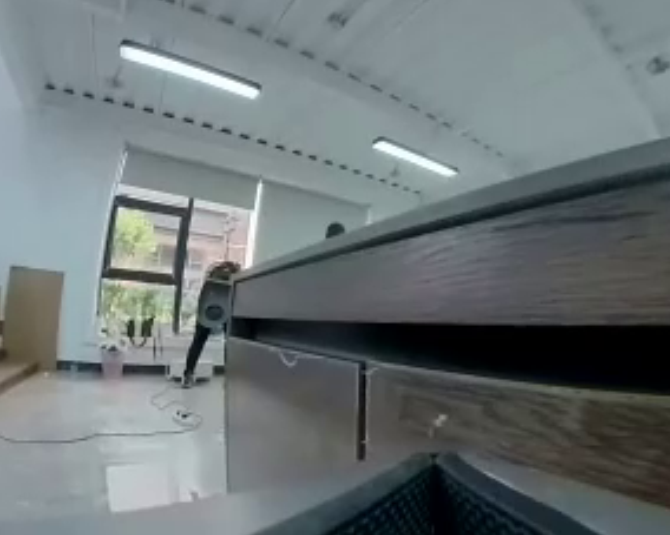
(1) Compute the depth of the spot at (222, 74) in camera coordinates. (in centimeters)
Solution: Roughly 285.9 centimeters.
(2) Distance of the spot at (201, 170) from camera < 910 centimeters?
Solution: Yes
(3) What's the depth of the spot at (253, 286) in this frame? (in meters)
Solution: About 0.484 meters.
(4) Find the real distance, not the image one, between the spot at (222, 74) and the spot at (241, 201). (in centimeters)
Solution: Estimated: 224.1 centimeters.
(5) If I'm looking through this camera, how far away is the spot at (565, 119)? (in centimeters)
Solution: Estimated at 311.3 centimeters.
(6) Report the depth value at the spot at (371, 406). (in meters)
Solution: It's 0.226 meters away.
